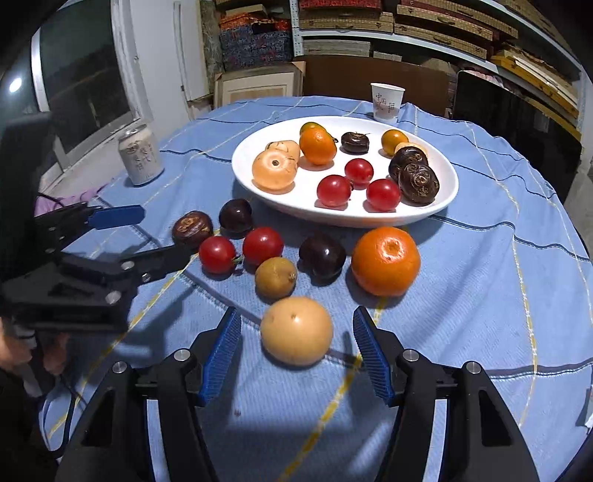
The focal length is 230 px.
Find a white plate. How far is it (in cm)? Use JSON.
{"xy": [348, 218], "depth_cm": 15.4}
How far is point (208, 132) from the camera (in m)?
0.404
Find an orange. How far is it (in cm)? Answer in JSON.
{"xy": [386, 256], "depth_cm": 13.1}
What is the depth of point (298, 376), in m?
0.122
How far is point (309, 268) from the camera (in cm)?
16.1
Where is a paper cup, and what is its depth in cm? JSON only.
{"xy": [388, 96], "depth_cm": 35.3}
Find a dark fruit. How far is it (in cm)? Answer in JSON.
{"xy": [322, 255], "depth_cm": 15.5}
